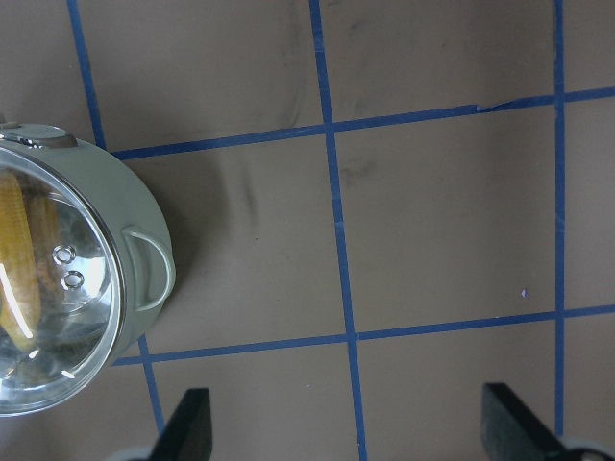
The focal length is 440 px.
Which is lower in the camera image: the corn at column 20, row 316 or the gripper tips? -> the gripper tips
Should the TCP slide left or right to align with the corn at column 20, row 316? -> left
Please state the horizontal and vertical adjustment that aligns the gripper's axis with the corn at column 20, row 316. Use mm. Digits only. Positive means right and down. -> -288, 48
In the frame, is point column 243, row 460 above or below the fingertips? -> below
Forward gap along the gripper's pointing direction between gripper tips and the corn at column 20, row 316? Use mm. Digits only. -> 260
